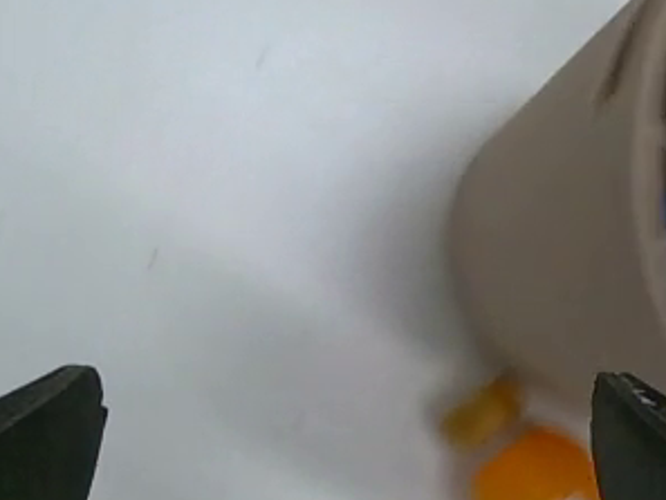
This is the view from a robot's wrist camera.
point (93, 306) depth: 41.7 cm
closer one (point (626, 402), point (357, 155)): point (626, 402)
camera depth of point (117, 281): 41.9 cm
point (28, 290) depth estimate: 41.4 cm
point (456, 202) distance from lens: 42.6 cm
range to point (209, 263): 42.5 cm
